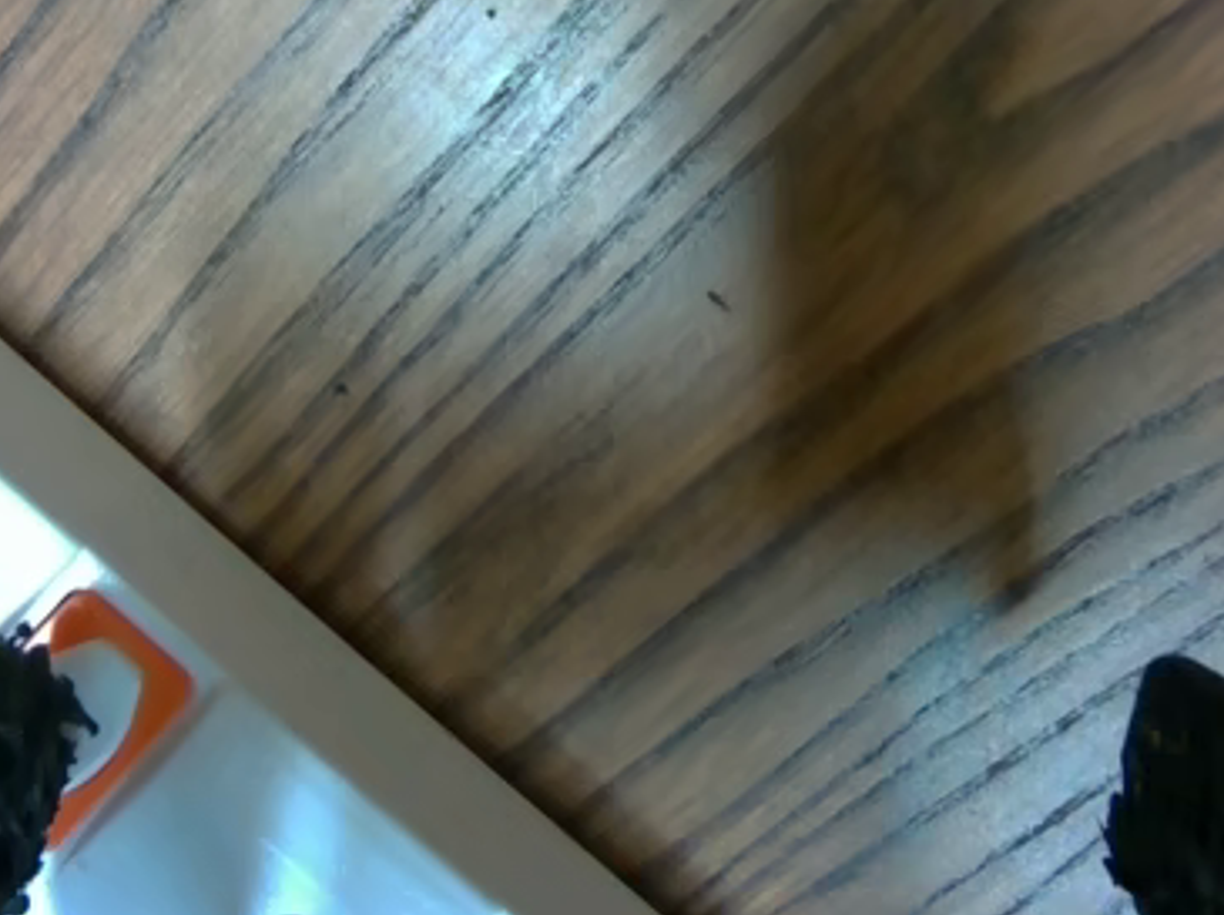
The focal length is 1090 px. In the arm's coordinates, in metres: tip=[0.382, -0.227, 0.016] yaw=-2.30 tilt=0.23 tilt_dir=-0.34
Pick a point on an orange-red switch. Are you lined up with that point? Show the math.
Orange-red switch: pixel (119, 672)
Where the gripper would land: (622, 592)
Offset right in the image ~ -0.045 m
Offset up in the image ~ 0.000 m
Image right, in the arm's axes = (cos(yaw), sin(yaw)) = (cos(-2.30), sin(-2.30)) = (-0.666, -0.746)
Image up, in the arm's axes = (-sin(yaw), cos(yaw)) = (0.746, -0.666)
Move = offset right * image right + offset up * image up = -0.045 * (-0.666, -0.746) + 0.000 * (0.746, -0.666) = (0.030, 0.034) m
New position = tip + move = (0.382, -0.227) + (0.030, 0.034) = (0.412, -0.193) m
Distance to move = sqrt(0.030**2 + 0.034**2) = 0.045 m
Lined up (within 0.02 m)? 0.045 >= 0.02, so no
